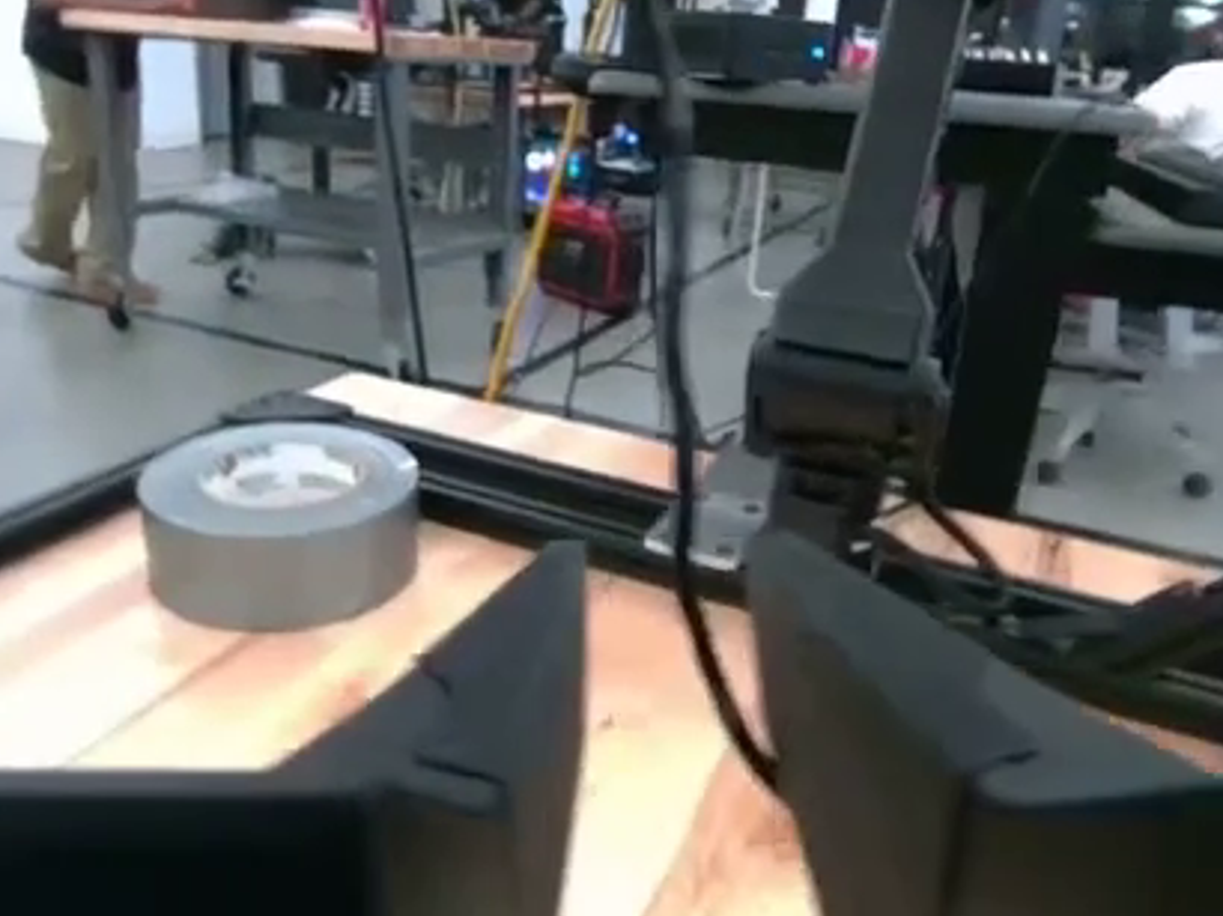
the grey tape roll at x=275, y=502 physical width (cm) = 12.5
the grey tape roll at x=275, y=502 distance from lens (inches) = 18.2
